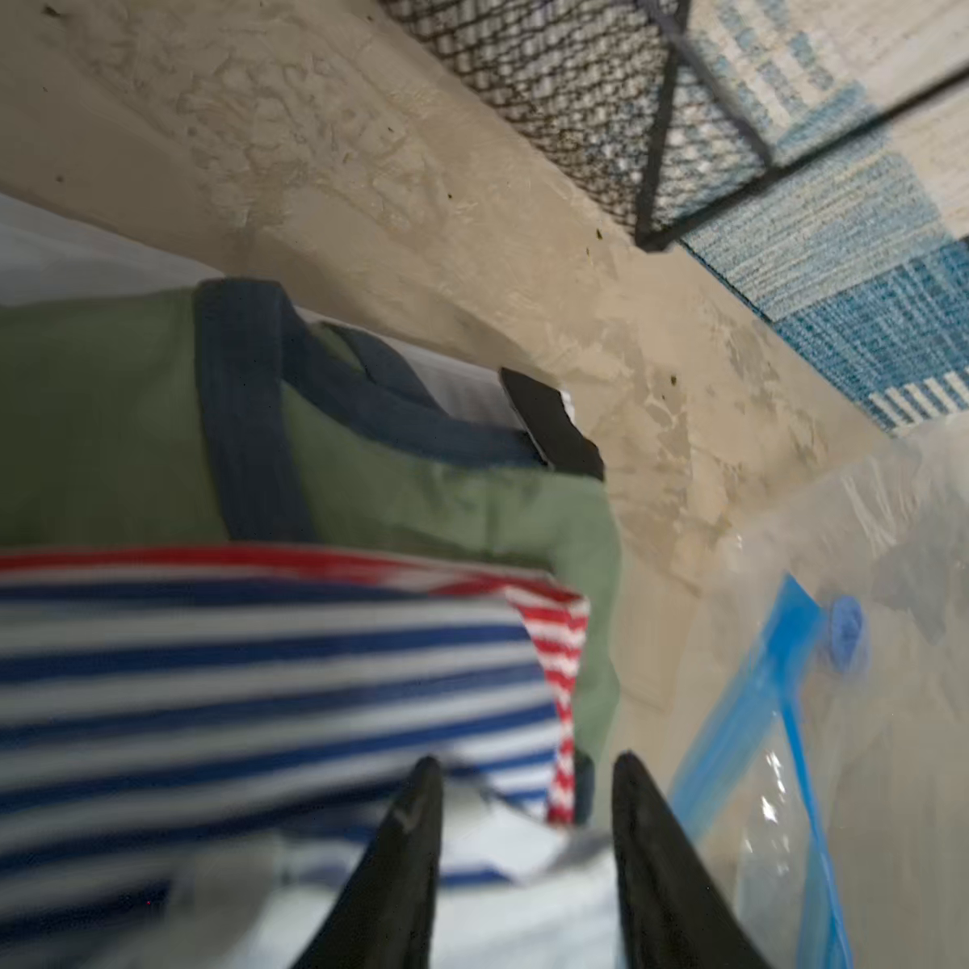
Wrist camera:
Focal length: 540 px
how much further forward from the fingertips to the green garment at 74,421 4.3 centimetres
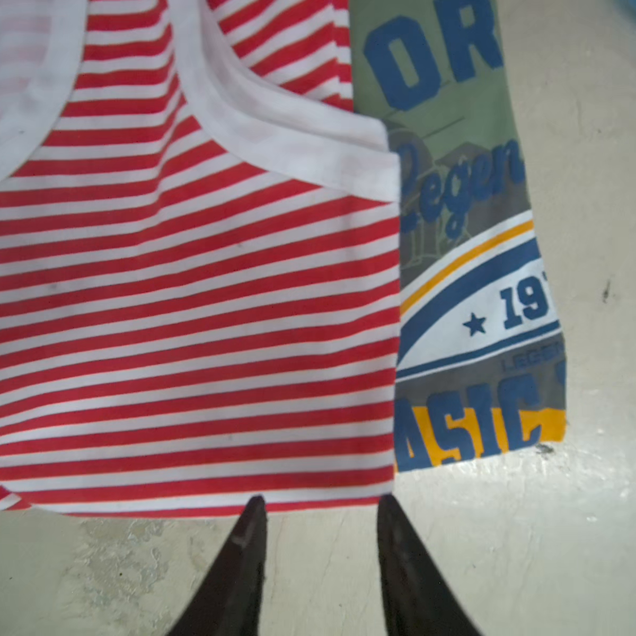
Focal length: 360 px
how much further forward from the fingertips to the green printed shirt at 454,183 6.6 centimetres
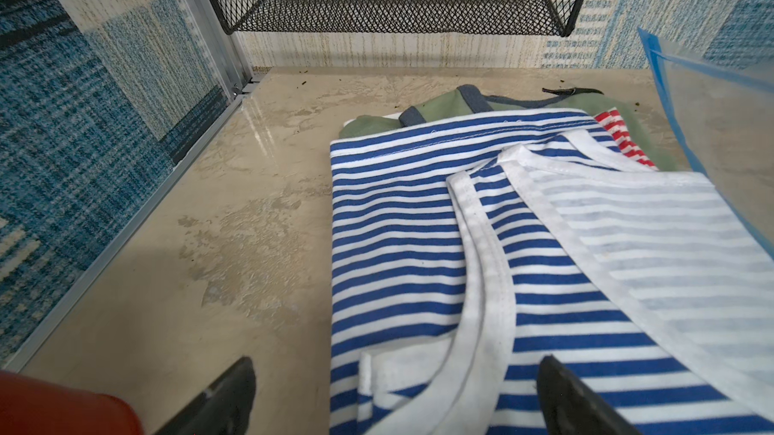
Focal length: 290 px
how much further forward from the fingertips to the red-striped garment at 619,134 14.4 centimetres
